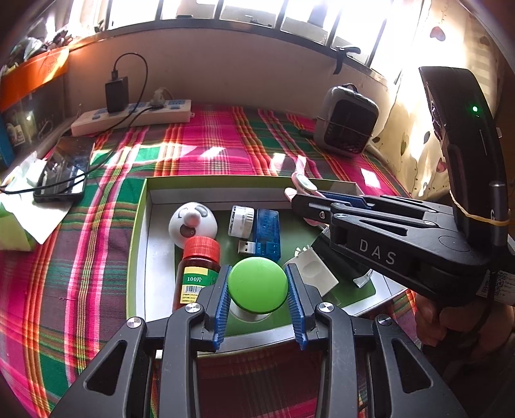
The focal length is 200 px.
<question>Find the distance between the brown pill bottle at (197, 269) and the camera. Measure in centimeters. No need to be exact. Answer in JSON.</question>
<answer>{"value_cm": 12}</answer>
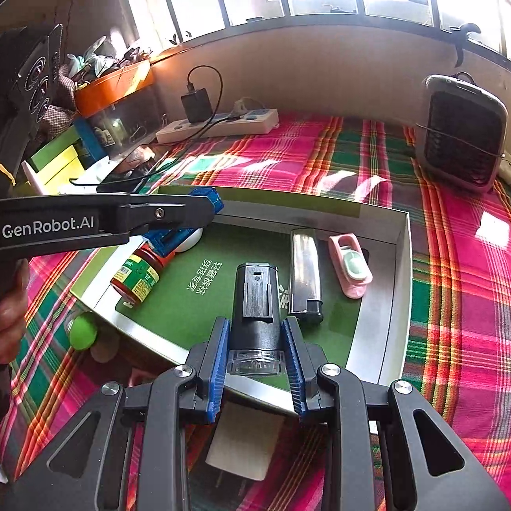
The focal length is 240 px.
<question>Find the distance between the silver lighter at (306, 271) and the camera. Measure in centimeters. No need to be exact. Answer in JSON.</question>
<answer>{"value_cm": 16}</answer>
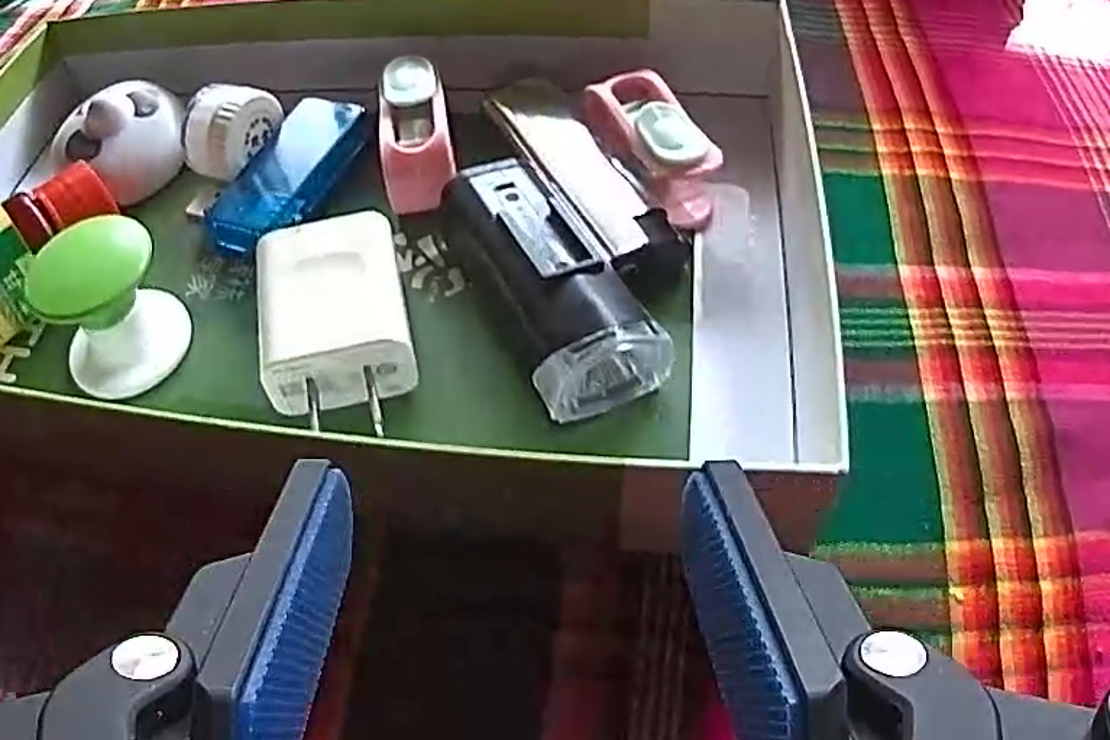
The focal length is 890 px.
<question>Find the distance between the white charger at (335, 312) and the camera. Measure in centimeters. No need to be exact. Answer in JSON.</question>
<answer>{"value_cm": 19}</answer>
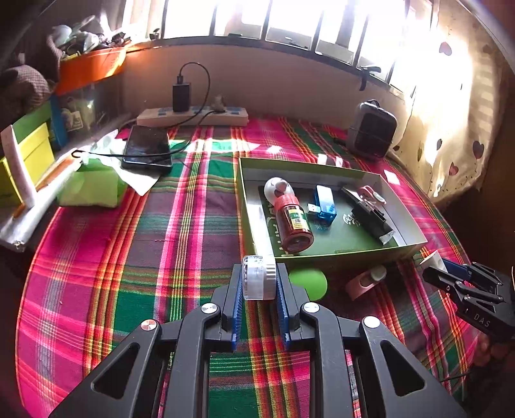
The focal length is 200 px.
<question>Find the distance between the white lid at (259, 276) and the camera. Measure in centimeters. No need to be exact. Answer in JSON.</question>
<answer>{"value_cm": 11}</answer>
